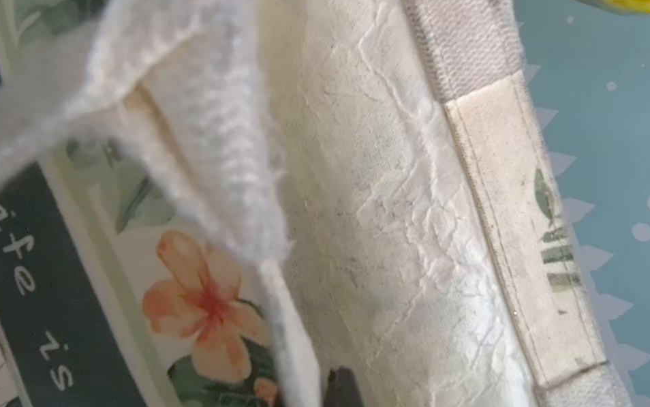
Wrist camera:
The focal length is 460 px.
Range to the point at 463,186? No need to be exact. 14 cm
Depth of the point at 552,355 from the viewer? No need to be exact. 15 cm
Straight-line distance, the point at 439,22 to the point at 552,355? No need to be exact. 10 cm
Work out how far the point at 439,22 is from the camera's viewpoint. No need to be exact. 13 cm
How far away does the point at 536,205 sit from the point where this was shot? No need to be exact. 14 cm
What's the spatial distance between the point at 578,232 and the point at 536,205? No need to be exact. 54 cm
